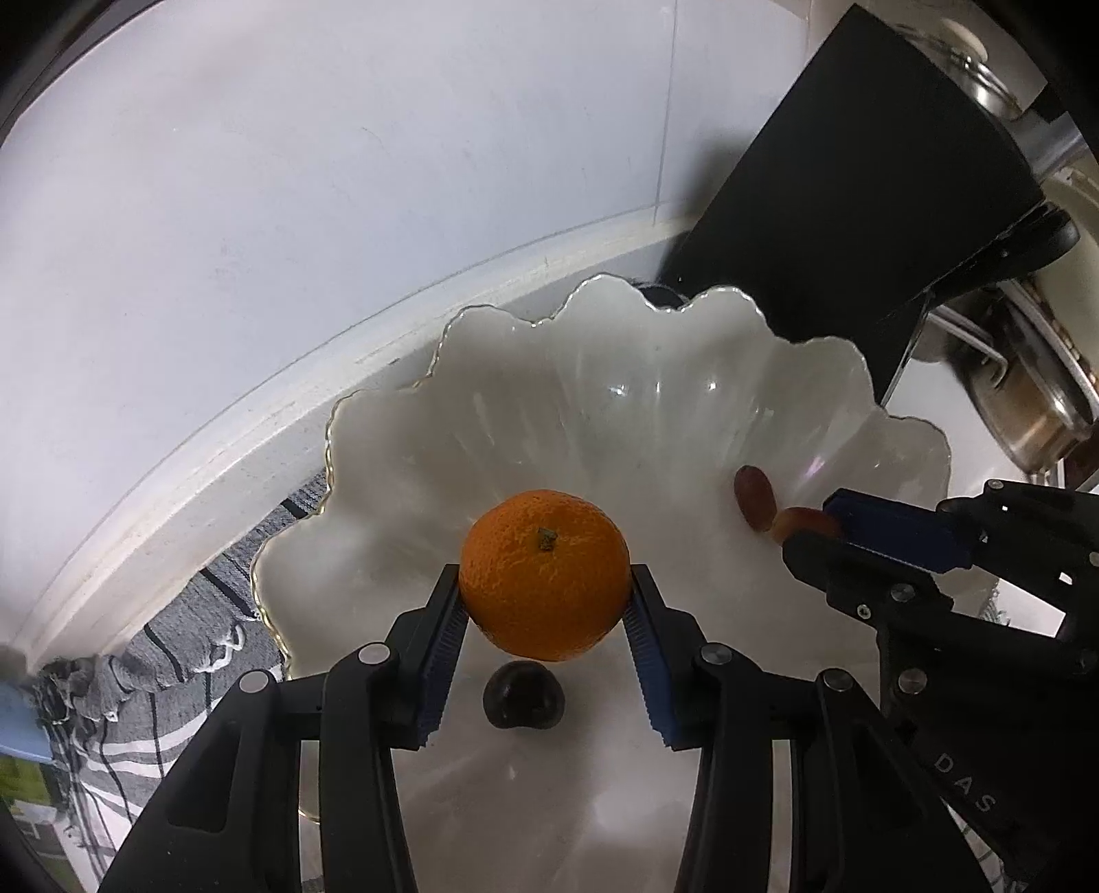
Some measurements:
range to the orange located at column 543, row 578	9.3cm
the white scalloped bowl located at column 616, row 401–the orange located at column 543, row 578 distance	11.4cm
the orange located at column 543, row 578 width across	4.2cm
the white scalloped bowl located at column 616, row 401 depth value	18.8cm
